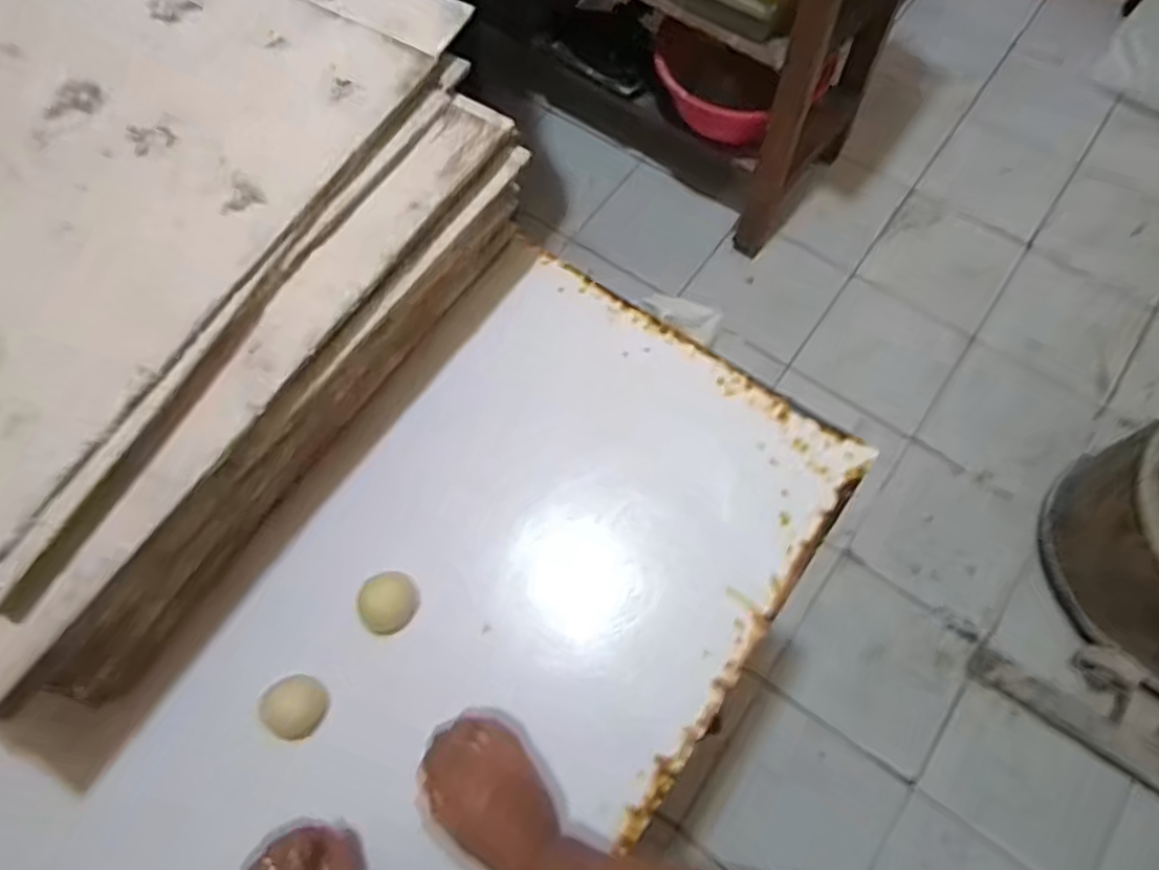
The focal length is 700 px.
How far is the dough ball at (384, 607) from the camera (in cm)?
60.6
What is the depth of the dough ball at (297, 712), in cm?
57.7
